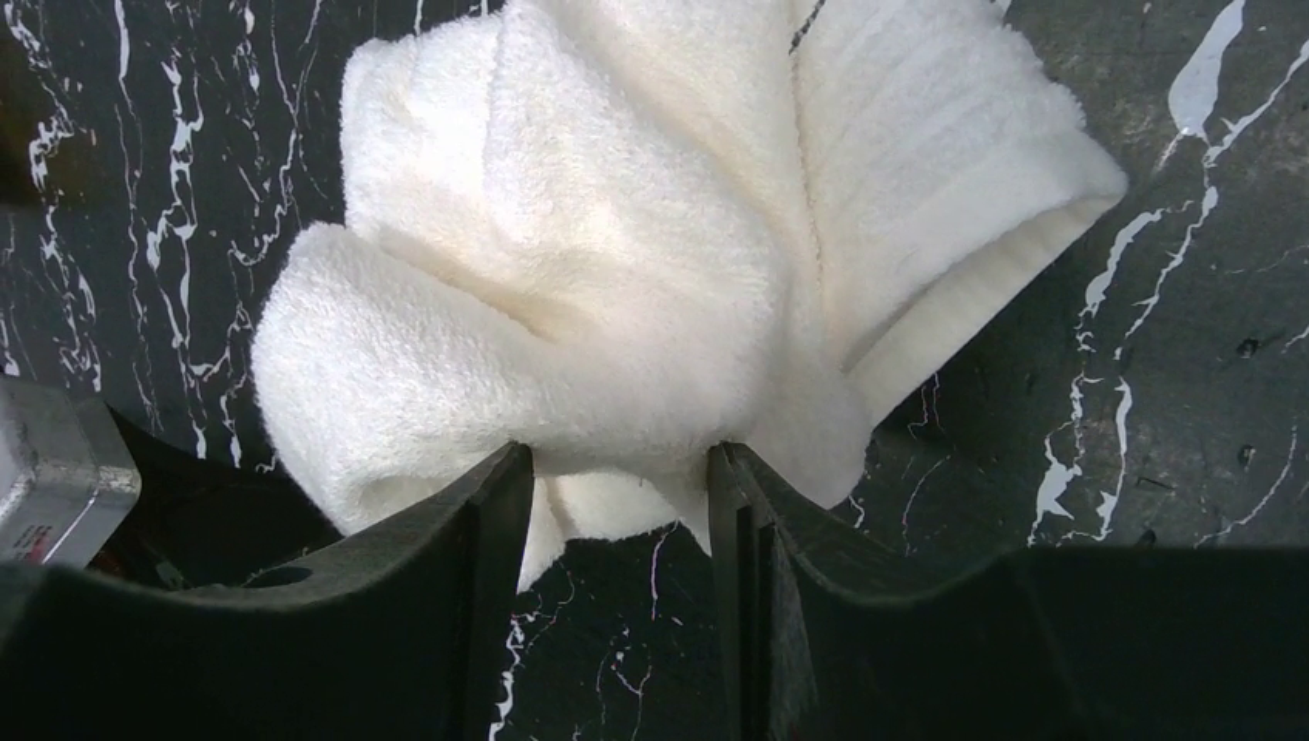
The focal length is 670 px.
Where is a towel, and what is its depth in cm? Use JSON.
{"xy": [689, 232], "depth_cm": 15.3}
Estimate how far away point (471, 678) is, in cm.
9.9
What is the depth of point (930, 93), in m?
0.143
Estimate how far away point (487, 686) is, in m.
0.110
